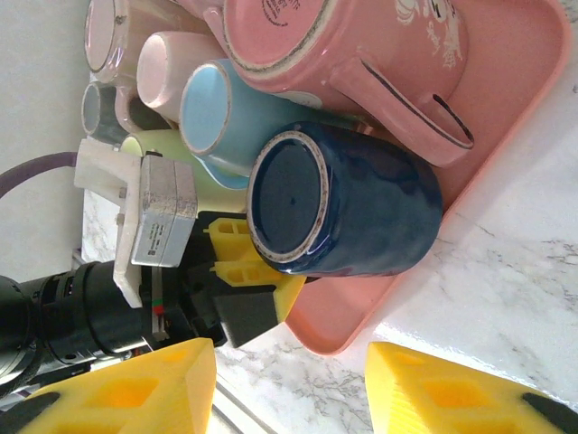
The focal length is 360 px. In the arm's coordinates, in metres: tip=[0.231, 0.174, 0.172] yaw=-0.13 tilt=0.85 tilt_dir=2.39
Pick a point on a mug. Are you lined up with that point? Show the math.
Mug: at (351, 208)
Where the gripper would land if it went straight down: (476, 284)
Error right in the picture ~ -0.030 m
Error up in the picture ~ 0.043 m
Picture right, in the arm's axes = (cos(yaw), sin(yaw)) = (cos(-0.13), sin(-0.13)) = (0.992, -0.130)
Picture up, in the arm's axes = (-sin(yaw), cos(yaw)) = (0.130, 0.992)
Move = error right * picture right + error up * picture up = -0.030 * (0.992, -0.130) + 0.043 * (0.130, 0.992) = (-0.024, 0.047) m
Goal = tip + move = (0.231, 0.174) + (-0.024, 0.047) = (0.207, 0.221) m
Length of the move = sqrt((-0.024)**2 + 0.047**2) = 0.053 m
Lined up (within 0.02 m)? 0.053 >= 0.02, so no
